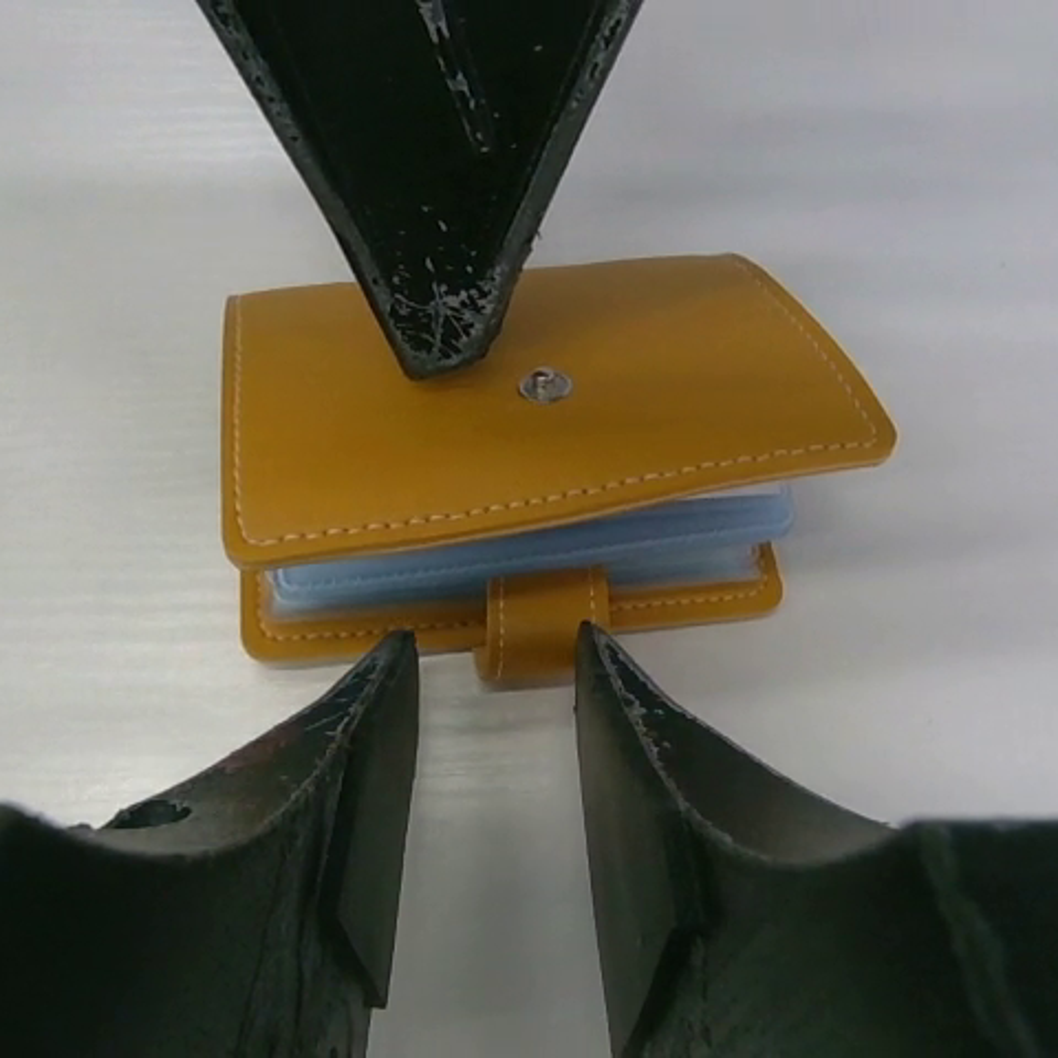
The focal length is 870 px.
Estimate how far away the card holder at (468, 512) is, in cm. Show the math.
Real span: about 10.3 cm
Opposite edges: (222, 499), (890, 445)
Apparent span = sqrt((890 - 222)^2 + (499 - 445)^2) = 670 px
Distance = focal length * real span / apparent span = 870 * 10.3 / 670 = 13.4 cm
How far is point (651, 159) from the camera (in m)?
0.21
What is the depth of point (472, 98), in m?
0.11
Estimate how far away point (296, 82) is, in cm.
10.8
